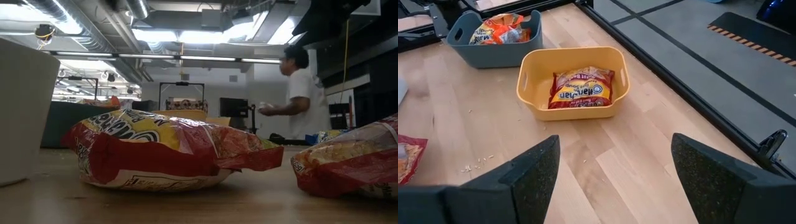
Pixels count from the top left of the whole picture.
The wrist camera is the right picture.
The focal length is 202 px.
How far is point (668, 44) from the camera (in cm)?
204.3
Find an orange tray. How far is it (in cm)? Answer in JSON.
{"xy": [574, 109], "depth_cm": 36.9}
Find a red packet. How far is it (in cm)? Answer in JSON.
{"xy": [581, 87], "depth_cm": 40.1}
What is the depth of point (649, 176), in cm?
34.9
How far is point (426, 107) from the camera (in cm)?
43.6
